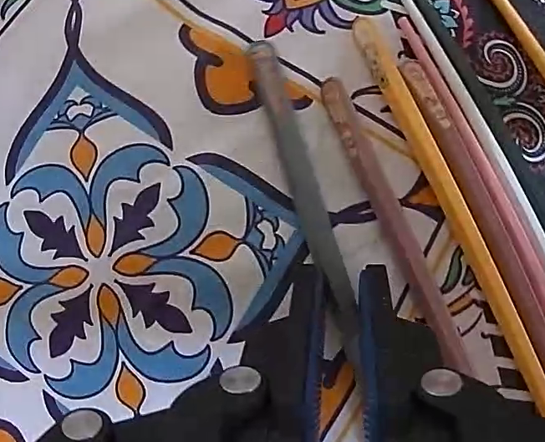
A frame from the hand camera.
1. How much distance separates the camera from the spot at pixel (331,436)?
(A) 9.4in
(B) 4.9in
B
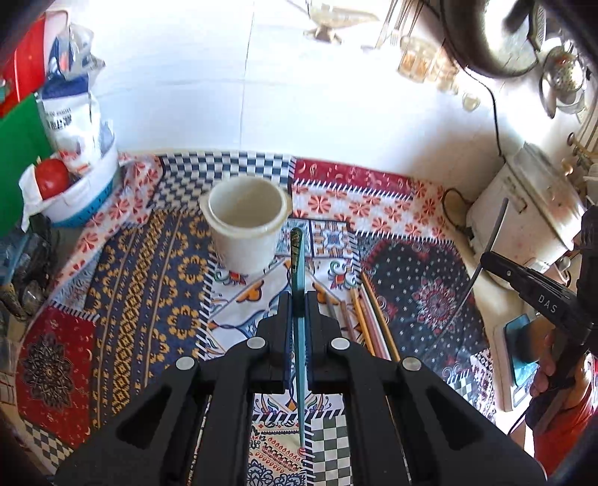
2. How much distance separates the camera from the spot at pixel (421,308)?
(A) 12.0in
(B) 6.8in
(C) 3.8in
A
